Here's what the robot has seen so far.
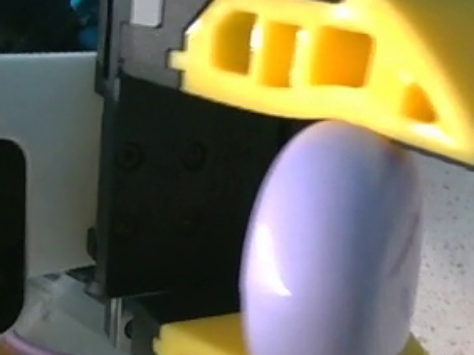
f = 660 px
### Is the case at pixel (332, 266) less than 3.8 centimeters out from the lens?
No.

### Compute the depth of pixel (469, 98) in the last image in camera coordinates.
The distance between the lens and pixel (469, 98) in the last image is 8.8 centimeters.

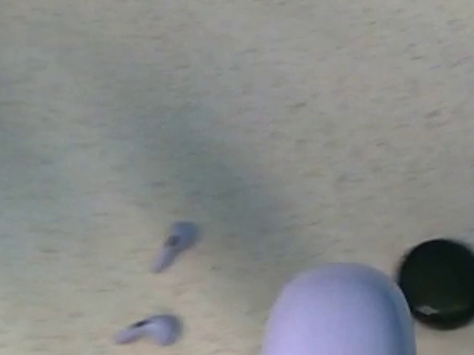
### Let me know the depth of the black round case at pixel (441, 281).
The black round case at pixel (441, 281) is at a depth of 32.5 centimeters.

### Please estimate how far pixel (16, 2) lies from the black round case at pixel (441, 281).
The vector from pixel (16, 2) to the black round case at pixel (441, 281) has a length of 40.7 centimeters.

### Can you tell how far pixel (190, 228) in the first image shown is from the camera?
By my estimate, pixel (190, 228) in the first image shown is 16.0 centimeters from the camera.

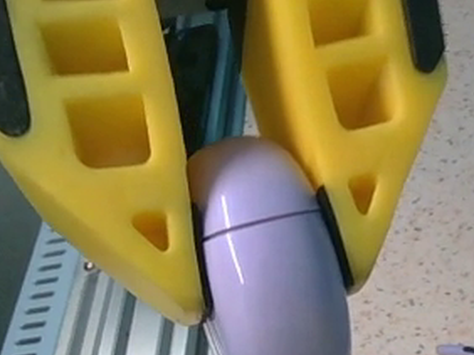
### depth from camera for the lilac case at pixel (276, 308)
The lilac case at pixel (276, 308) lies at roughly 9.1 centimeters from the camera.

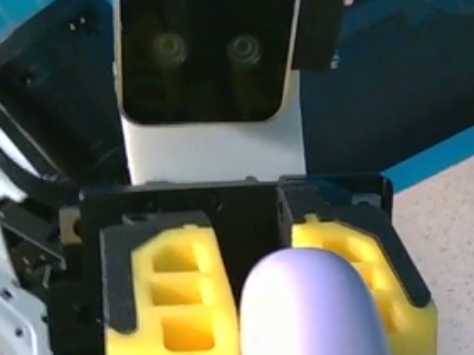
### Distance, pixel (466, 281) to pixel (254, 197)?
A straight line from pixel (466, 281) to pixel (254, 197) would be 44.1 centimeters long.

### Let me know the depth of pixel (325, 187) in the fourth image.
The distance between the lens and pixel (325, 187) in the fourth image is 17.9 centimeters.

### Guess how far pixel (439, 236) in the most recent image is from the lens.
The distance between the lens and pixel (439, 236) in the most recent image is 63.7 centimeters.

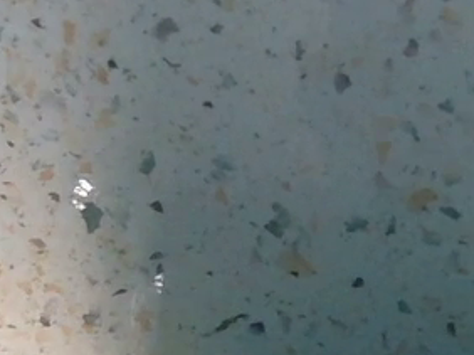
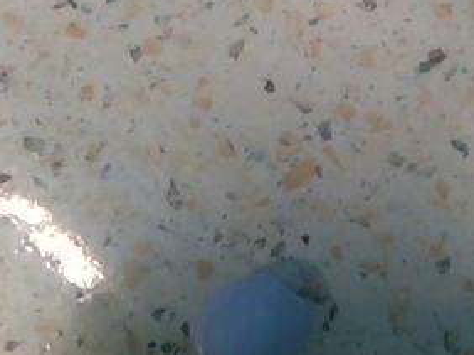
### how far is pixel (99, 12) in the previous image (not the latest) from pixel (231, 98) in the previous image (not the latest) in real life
distance from pixel (231, 98) in the previous image (not the latest) to pixel (99, 12) in the previous image (not the latest) is roughly 2.1 centimeters

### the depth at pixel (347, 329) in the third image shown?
The picture puts pixel (347, 329) in the third image shown at a depth of 9.7 centimeters.

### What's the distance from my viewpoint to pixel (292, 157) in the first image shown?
Along the camera's viewing axis, pixel (292, 157) in the first image shown is 9.7 centimeters out.

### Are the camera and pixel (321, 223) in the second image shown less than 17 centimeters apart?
No.

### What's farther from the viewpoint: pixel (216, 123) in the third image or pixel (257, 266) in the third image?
Seen from the camera, of pixel (216, 123) in the third image and pixel (257, 266) in the third image the further one is pixel (216, 123) in the third image.

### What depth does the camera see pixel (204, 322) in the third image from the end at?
The picture puts pixel (204, 322) in the third image from the end at a depth of 13.2 centimeters.

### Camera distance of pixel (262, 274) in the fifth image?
In camera coordinates, pixel (262, 274) in the fifth image has a depth of 9.2 centimeters.

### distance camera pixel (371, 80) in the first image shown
Along the camera's viewing axis, pixel (371, 80) in the first image shown is 9.7 centimeters out.

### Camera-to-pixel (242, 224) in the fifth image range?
Pixel (242, 224) in the fifth image sits 9.1 centimeters from the camera.

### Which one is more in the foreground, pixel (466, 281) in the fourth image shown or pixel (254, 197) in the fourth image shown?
Measured from the camera, the closer of pixel (466, 281) in the fourth image shown and pixel (254, 197) in the fourth image shown is pixel (254, 197) in the fourth image shown.

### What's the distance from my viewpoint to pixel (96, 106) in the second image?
Pixel (96, 106) in the second image lies at roughly 46.8 centimeters from the camera.

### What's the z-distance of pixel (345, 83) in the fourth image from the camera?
By my estimate, pixel (345, 83) in the fourth image is 76.5 centimeters from the camera.

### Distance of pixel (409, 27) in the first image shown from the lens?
The camera sees pixel (409, 27) in the first image shown at a depth of 9.1 centimeters.

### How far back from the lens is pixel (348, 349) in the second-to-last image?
The range from the camera to pixel (348, 349) in the second-to-last image is 9.1 centimeters.

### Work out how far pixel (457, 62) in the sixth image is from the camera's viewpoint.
From the lens, pixel (457, 62) in the sixth image is about 8.9 centimeters away.

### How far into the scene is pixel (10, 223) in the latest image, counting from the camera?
The estimated depth of pixel (10, 223) in the latest image from the camera is 10.3 centimeters.

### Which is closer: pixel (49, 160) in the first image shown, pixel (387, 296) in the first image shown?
Pixel (49, 160) in the first image shown and pixel (387, 296) in the first image shown differ in depth, and the closer of them is pixel (387, 296) in the first image shown.

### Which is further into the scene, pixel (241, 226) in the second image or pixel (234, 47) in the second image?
Between pixel (241, 226) in the second image and pixel (234, 47) in the second image, the more distant from the lens is pixel (234, 47) in the second image.

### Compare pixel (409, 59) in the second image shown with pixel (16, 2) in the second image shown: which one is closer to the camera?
The nearer to the camera, of pixel (409, 59) in the second image shown and pixel (16, 2) in the second image shown, is pixel (409, 59) in the second image shown.

